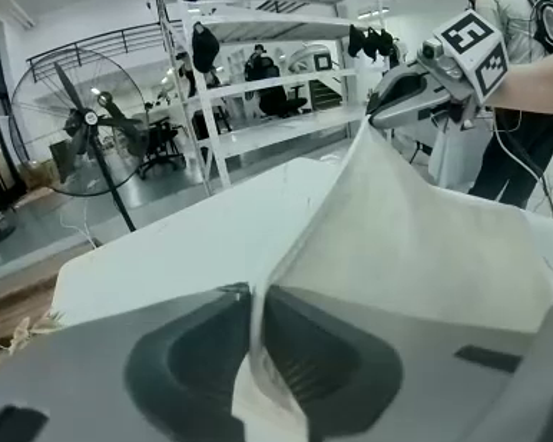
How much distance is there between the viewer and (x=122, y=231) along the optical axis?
1591 mm

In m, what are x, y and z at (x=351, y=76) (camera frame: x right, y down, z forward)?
(0.939, -1.682, 2.164)

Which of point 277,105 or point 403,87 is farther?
point 277,105

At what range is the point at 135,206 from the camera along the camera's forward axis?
5.461 ft

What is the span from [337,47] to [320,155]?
54.73 inches

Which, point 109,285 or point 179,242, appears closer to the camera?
point 109,285

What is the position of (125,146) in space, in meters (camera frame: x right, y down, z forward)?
(-0.869, -0.406, 1.016)

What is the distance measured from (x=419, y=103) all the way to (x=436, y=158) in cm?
138.1

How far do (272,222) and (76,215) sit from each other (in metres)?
2.361

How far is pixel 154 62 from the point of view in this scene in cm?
468.9

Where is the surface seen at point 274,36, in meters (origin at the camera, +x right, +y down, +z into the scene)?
(0.015, -1.594, 1.465)

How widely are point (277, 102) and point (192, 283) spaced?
9.684ft

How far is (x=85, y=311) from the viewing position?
0.821 ft

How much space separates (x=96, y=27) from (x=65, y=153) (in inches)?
269.50

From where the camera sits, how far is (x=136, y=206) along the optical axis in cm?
166.0

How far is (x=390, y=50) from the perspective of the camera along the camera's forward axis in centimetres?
160.3

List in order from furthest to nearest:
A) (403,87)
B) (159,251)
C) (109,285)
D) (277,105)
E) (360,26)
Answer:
(277,105)
(360,26)
(159,251)
(109,285)
(403,87)

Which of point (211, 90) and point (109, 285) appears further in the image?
point (211, 90)

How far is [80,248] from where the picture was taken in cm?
133.1

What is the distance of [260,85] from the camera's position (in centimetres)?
116.6

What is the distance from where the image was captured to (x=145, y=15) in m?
3.773

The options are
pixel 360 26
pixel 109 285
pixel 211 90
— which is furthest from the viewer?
pixel 360 26

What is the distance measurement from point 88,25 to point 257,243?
790.0 cm
